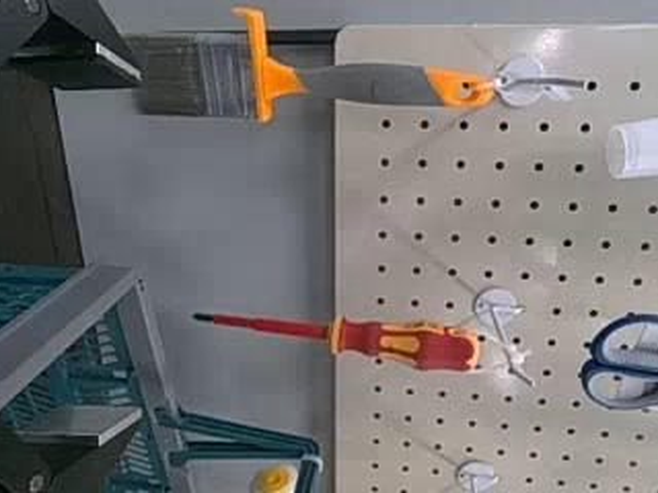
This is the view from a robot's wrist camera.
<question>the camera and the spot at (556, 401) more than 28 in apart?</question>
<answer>No</answer>
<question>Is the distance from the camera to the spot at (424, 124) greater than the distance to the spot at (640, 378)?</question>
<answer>Yes</answer>
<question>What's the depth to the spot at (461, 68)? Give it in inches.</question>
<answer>12.4</answer>
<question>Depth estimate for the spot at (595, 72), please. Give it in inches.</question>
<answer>11.8</answer>
